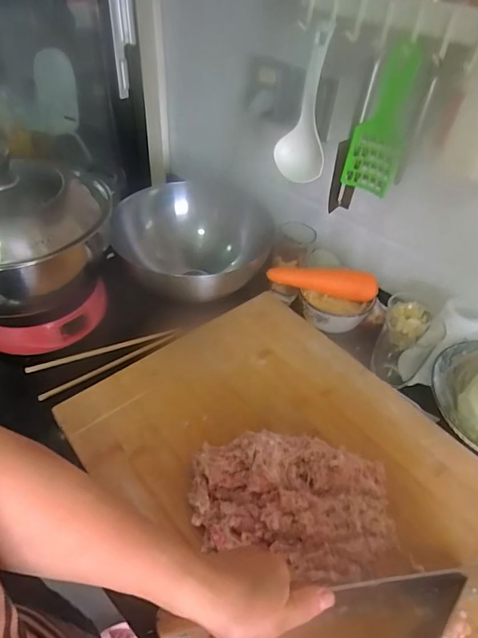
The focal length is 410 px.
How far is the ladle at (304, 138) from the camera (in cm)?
55.5
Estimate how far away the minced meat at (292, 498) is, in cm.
45.7
